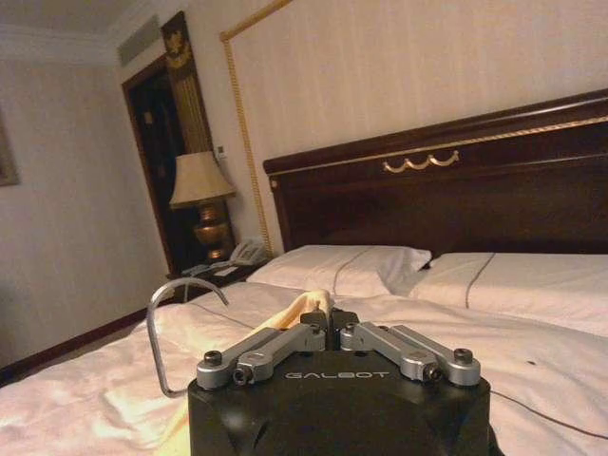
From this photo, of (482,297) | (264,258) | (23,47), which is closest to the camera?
(482,297)

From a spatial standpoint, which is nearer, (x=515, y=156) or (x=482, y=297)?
(x=482, y=297)

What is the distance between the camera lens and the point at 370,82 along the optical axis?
1.75 meters

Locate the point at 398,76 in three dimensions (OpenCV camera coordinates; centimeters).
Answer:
(41.4, -69.6, 165.8)

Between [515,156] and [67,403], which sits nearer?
[67,403]

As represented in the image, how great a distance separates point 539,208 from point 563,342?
737 millimetres

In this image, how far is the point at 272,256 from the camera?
254.6cm

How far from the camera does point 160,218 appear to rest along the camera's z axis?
11.543ft

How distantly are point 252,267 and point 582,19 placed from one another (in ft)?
6.01

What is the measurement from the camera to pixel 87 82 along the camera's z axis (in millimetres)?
3203

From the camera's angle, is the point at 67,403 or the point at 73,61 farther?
the point at 73,61

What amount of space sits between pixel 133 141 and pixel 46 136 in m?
0.70

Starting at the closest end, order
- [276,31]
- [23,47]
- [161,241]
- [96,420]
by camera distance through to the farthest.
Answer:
[96,420]
[276,31]
[23,47]
[161,241]

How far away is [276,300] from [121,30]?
294.4 centimetres

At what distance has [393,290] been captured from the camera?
1.48 m

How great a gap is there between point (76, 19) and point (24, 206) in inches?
59.33

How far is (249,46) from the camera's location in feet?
7.26

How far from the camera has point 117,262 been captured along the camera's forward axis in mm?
3379

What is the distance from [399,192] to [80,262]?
2.77m

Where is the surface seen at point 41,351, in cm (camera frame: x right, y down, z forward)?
(-209.3, 94.5, 294.1)

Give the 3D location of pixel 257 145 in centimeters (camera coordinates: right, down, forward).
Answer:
(-30.3, -55.4, 238.6)

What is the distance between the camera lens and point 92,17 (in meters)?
2.89

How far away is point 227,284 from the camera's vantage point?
203.1 centimetres
